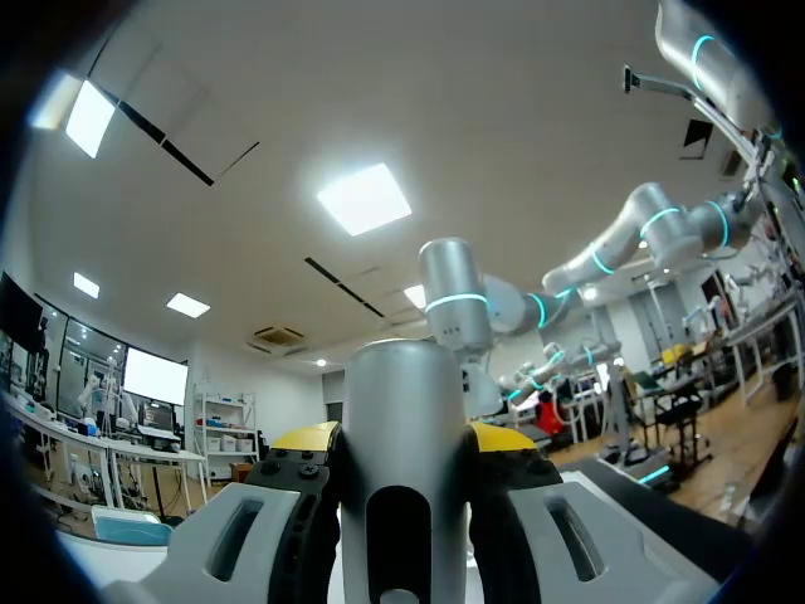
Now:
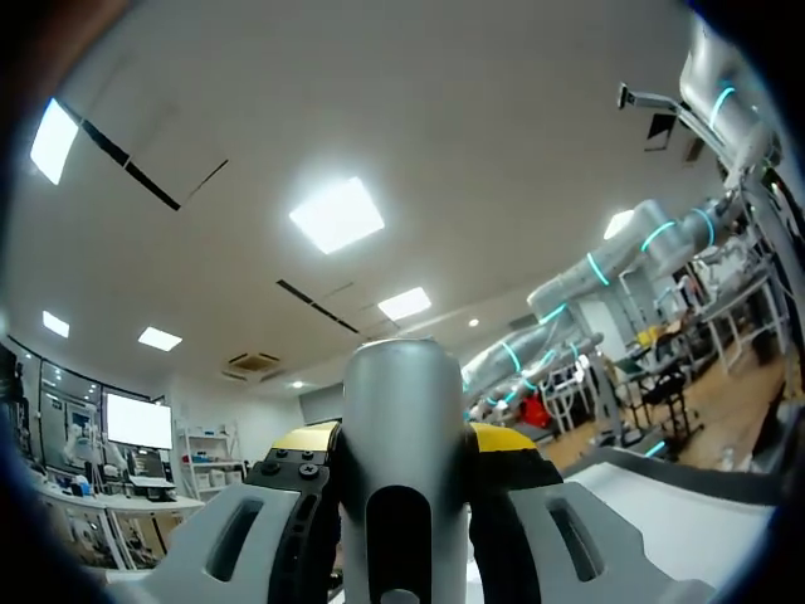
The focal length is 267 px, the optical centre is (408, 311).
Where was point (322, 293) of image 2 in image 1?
[349, 274]
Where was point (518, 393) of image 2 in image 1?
[526, 392]
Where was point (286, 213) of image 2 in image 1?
[313, 194]
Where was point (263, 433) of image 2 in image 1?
[283, 405]
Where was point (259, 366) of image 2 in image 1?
[284, 341]
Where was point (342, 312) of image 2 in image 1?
[368, 295]
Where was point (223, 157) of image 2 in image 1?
[254, 140]
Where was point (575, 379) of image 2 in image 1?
[595, 390]
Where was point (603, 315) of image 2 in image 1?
[631, 326]
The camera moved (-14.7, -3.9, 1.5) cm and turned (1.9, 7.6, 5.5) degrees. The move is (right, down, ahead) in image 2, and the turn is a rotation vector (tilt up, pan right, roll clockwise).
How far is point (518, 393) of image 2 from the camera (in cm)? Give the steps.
Same point in image 1: (526, 392)
Lens distortion: too large to triangulate
Estimated depth ≈ 153.1 cm
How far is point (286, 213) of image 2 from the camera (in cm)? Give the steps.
Same point in image 1: (313, 194)
Lens distortion: too large to triangulate
Estimated depth ≈ 176.5 cm
